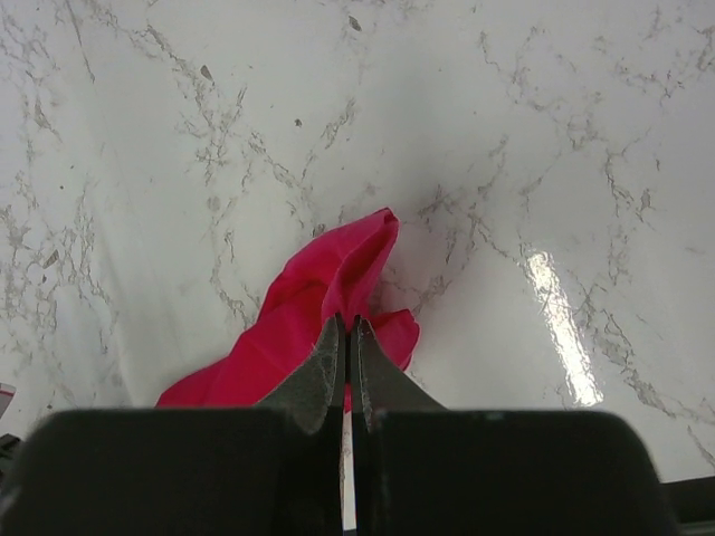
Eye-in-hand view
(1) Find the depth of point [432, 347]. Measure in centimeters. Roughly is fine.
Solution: 31 cm
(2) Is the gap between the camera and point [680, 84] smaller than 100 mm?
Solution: no
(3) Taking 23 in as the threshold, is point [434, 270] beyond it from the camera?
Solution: no
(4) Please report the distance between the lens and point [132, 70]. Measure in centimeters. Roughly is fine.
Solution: 37 cm
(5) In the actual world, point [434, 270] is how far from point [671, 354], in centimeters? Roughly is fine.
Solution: 15 cm
